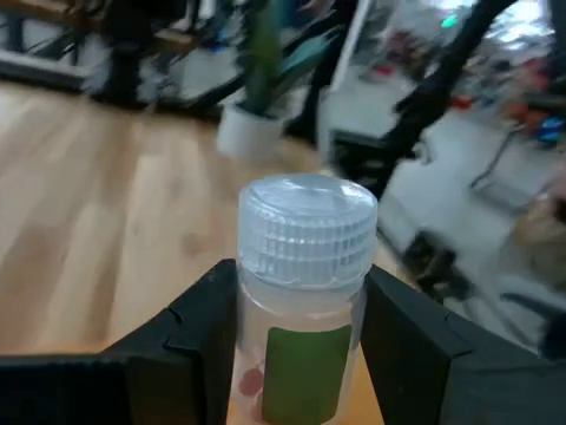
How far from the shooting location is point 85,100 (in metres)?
0.675

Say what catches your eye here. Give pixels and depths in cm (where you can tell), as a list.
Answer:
- cap (308,231): 8.0 cm
- small clear pill bottle (307,309)

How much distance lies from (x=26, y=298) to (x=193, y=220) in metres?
0.192

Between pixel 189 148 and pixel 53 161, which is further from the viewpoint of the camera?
pixel 189 148

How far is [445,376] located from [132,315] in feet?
0.911

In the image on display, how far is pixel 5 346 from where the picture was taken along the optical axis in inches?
9.48

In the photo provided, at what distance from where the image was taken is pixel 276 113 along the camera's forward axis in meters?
0.639

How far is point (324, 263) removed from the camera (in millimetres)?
83

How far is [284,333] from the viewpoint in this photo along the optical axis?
0.284 ft

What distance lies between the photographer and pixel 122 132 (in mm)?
599

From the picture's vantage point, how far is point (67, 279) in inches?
12.05

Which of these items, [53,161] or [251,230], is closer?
[251,230]

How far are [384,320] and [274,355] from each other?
0.027 metres

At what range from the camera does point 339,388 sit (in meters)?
0.096

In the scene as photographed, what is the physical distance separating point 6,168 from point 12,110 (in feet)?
0.648

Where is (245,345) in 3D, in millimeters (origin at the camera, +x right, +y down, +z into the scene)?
(-9, 33, 93)

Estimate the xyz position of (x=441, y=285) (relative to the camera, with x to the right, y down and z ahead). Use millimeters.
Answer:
(183, 84, 448)

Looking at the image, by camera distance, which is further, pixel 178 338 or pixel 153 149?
pixel 153 149
